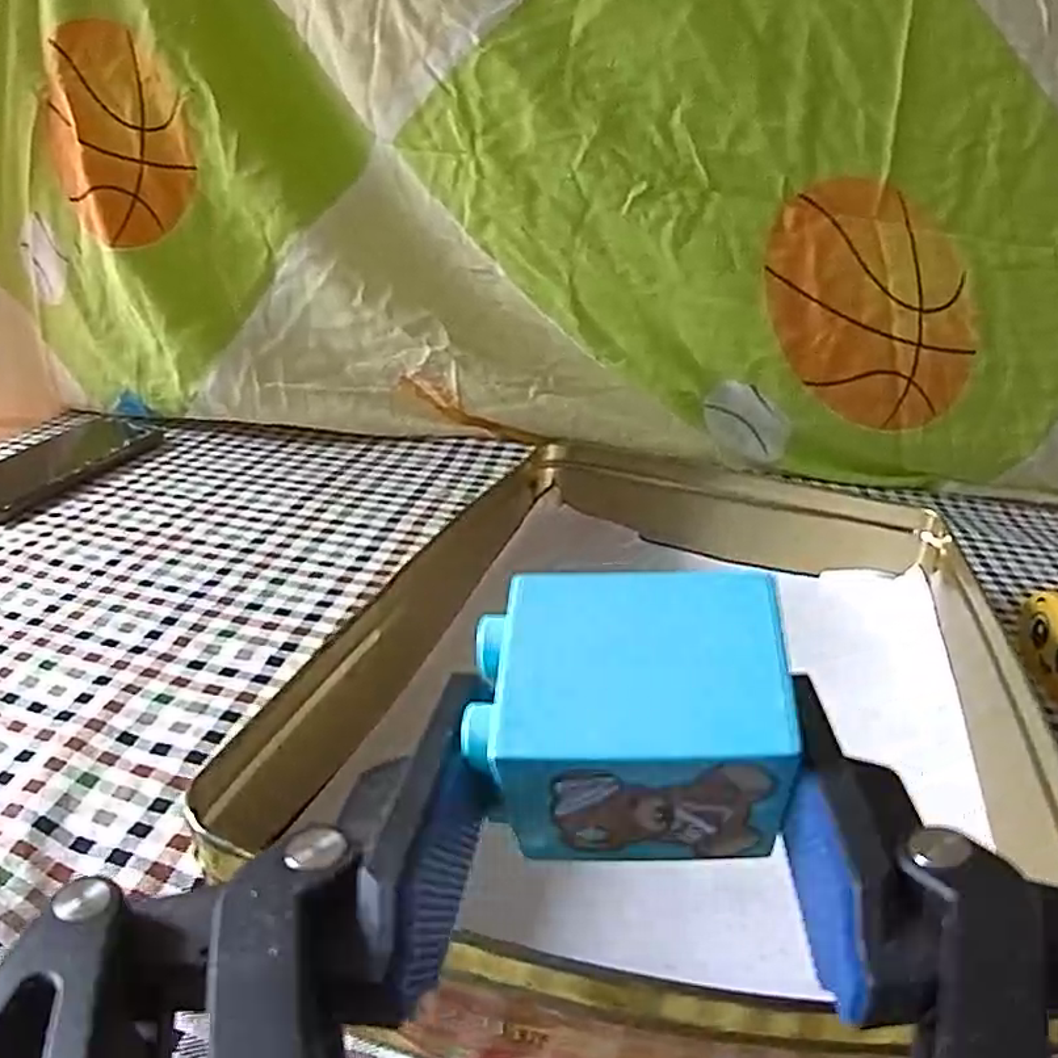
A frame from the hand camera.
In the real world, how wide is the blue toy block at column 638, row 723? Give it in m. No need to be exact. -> 0.04
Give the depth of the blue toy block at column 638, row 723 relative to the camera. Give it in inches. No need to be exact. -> 4
